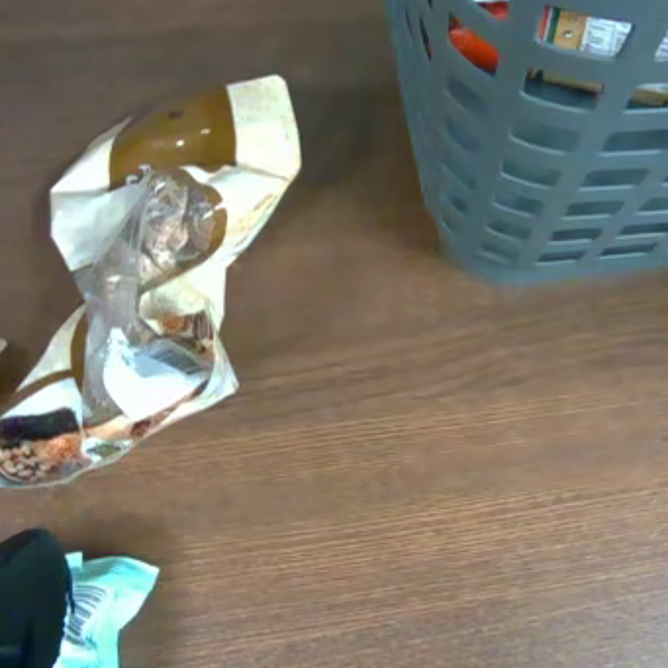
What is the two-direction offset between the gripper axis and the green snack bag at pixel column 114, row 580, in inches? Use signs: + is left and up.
(4.7, -5.1)
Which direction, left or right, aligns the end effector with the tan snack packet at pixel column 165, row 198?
left
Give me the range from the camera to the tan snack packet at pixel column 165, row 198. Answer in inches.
11.7
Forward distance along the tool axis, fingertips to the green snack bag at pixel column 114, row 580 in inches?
4.7
